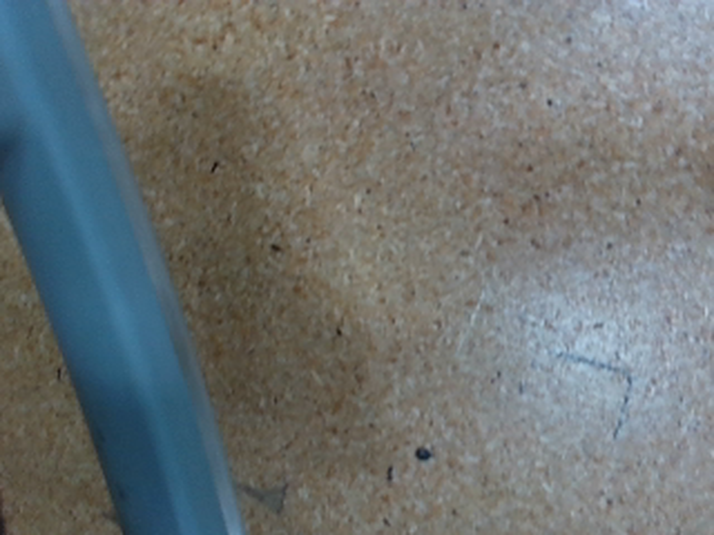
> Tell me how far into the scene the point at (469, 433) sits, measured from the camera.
approximately 158 mm
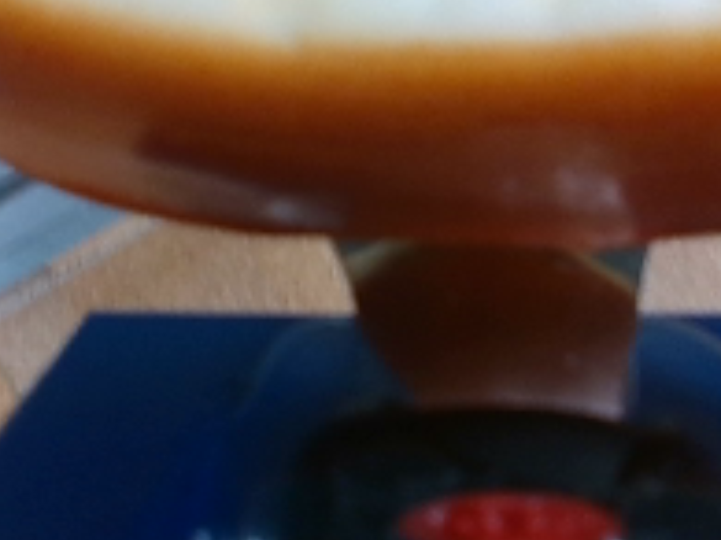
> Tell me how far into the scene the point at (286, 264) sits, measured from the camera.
approximately 402 mm
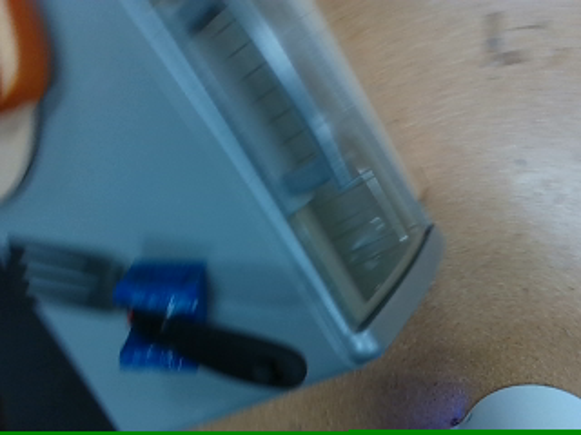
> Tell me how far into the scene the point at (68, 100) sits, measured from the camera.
approximately 311 mm
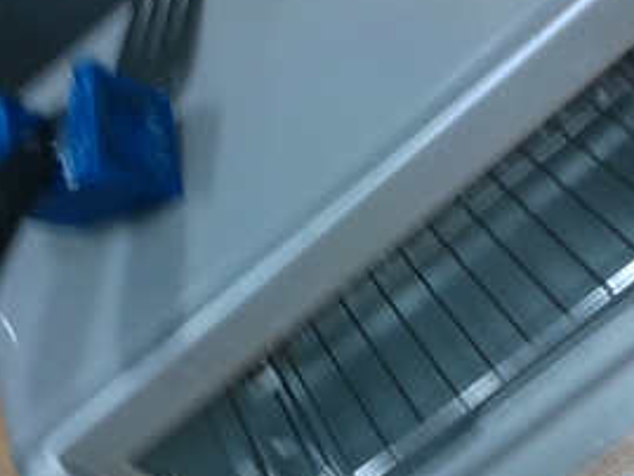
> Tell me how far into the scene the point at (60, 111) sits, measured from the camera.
approximately 242 mm
